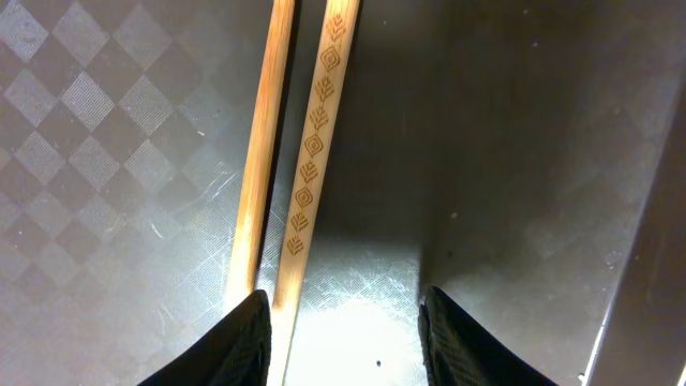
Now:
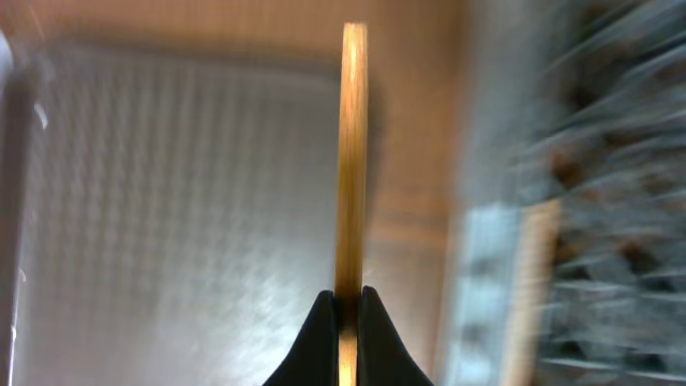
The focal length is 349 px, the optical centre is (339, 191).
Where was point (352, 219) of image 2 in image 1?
moved
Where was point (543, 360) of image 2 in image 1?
out of view
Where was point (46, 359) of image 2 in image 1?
out of view
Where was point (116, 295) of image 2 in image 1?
[22, 132]
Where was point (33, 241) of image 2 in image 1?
out of view
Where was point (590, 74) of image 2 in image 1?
out of view
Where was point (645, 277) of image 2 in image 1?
out of view
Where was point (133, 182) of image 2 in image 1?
out of view
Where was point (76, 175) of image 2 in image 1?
out of view
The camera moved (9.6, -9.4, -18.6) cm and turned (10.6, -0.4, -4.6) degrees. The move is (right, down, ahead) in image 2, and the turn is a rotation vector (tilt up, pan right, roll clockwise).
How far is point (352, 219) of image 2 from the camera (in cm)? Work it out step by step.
In image 1: it moved, so can't triangulate
Depth by eye ≈ 9.4 cm
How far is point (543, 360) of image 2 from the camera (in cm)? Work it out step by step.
In image 1: out of view, so can't triangulate
Depth by eye ≈ 25.5 cm
